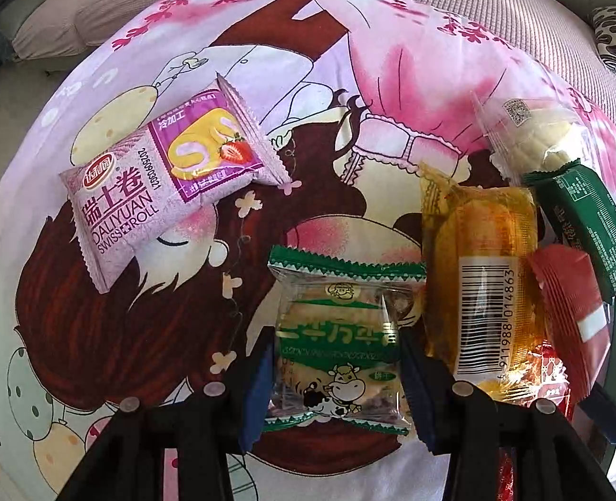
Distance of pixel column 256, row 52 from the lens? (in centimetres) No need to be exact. approximately 16 cm
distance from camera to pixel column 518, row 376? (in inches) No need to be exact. approximately 4 in
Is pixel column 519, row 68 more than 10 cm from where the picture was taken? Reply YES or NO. YES
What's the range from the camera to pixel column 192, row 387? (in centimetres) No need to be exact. approximately 12 cm
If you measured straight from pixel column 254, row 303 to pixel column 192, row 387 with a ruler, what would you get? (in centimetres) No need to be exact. approximately 5 cm
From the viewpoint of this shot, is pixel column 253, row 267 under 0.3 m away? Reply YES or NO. YES
